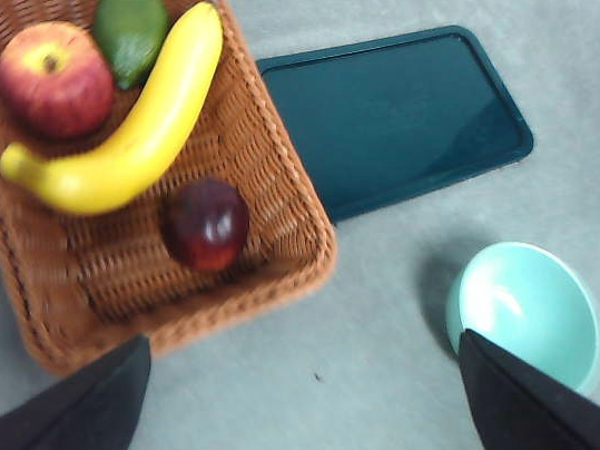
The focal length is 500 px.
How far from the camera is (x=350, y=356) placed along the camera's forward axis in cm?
38.4

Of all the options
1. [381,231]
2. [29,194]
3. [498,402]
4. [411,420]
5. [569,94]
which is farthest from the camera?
[569,94]

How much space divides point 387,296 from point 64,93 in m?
0.28

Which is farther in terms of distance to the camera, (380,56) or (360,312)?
(380,56)

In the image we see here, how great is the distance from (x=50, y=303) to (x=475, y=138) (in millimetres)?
396

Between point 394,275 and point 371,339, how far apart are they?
0.06 metres

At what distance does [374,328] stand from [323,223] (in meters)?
0.11

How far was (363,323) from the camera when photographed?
0.40 meters

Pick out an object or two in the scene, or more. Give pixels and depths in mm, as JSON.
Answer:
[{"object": "green fruit", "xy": [130, 27], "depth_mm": 362}, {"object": "red apple", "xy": [52, 79], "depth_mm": 318}, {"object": "yellow banana", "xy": [131, 140], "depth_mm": 342}, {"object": "dark maroon plum", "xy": [205, 224], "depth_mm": 319}, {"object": "brown wicker basket", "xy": [298, 208], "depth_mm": 359}, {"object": "dark green tray", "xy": [392, 117], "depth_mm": 476}]

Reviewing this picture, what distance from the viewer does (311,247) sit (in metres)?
0.35

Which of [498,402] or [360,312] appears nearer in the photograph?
[498,402]

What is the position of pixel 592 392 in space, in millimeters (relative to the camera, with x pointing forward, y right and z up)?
(432, 250, -144)

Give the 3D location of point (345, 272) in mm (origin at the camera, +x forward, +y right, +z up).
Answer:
(409, 37, -38)

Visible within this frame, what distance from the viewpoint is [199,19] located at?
372 mm

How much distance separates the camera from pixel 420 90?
49.8 cm

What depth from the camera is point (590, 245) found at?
49.0 cm

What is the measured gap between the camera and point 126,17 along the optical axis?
1.188 feet

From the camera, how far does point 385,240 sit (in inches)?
16.93
